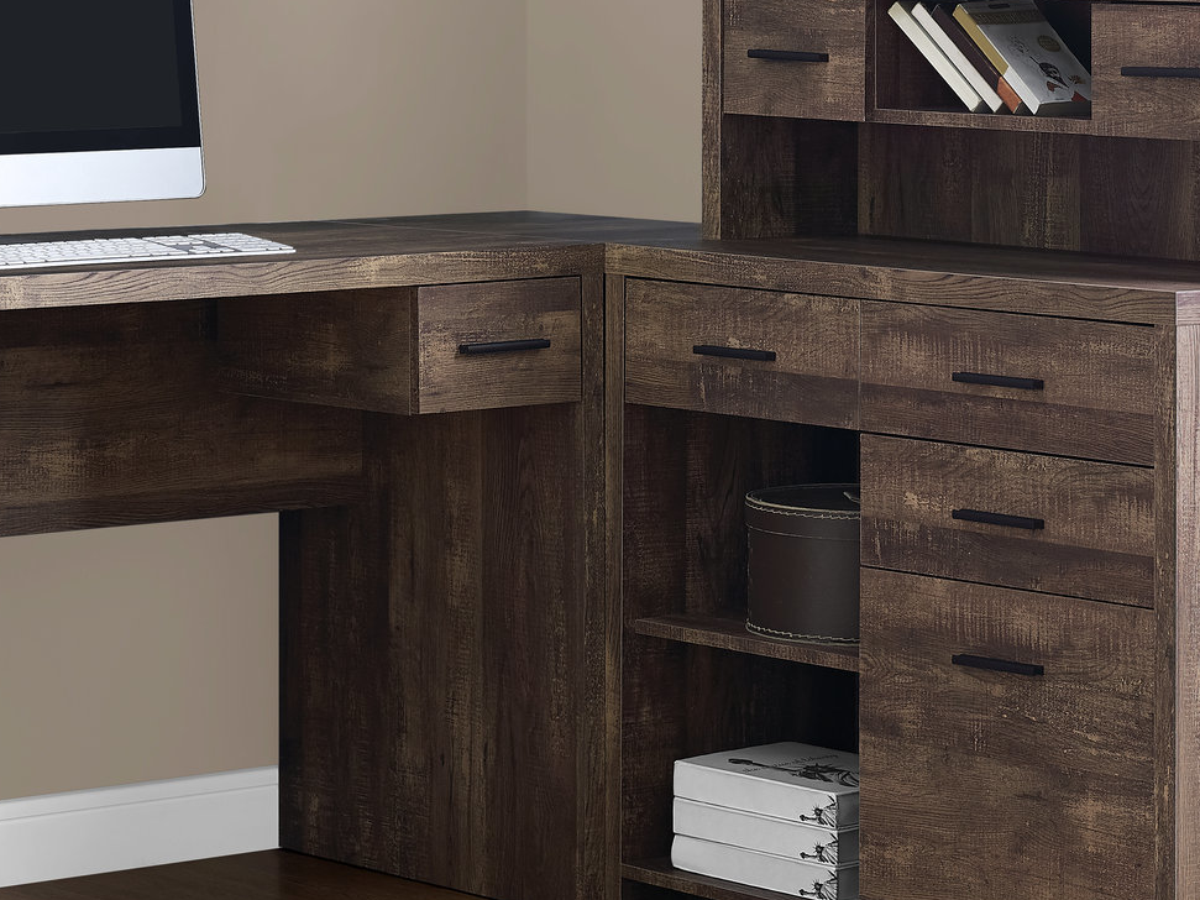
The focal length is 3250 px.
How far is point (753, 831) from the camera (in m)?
4.078
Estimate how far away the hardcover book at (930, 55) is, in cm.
395.3
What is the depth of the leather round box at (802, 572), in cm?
403.9
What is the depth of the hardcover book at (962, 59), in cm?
393.4
